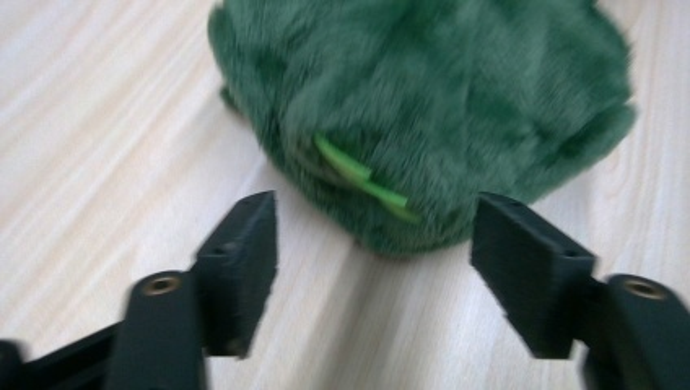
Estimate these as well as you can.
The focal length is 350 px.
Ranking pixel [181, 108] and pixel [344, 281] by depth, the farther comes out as pixel [181, 108].
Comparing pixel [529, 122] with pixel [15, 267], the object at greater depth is pixel [15, 267].
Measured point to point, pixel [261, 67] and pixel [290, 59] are 14 mm apart.
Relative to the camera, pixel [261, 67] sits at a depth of 133 mm.
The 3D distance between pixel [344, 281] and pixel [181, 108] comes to 123 mm.
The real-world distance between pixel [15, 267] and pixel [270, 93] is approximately 131 mm.
